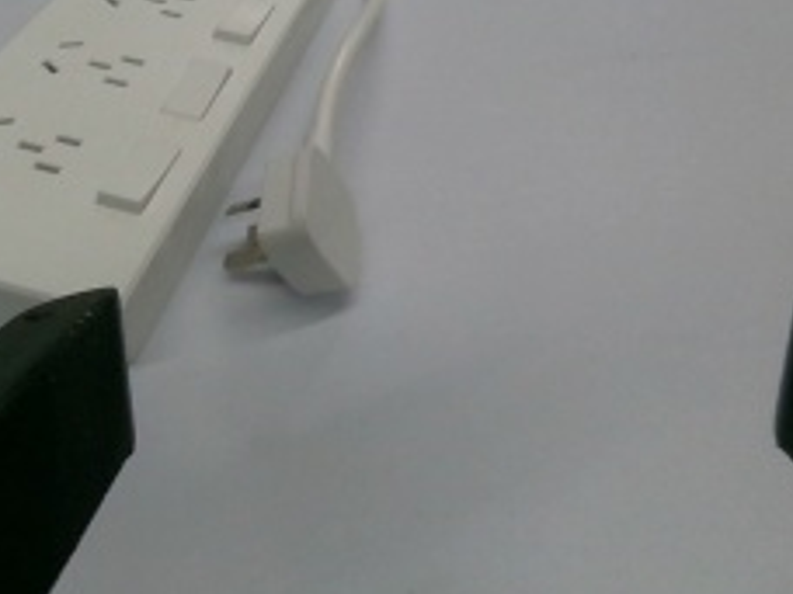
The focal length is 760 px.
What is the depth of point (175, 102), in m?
0.25
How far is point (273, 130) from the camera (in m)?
0.28
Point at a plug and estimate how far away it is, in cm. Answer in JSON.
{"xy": [300, 244], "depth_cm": 20.9}
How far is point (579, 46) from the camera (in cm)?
34.0
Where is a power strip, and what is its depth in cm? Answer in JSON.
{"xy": [50, 196], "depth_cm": 21.5}
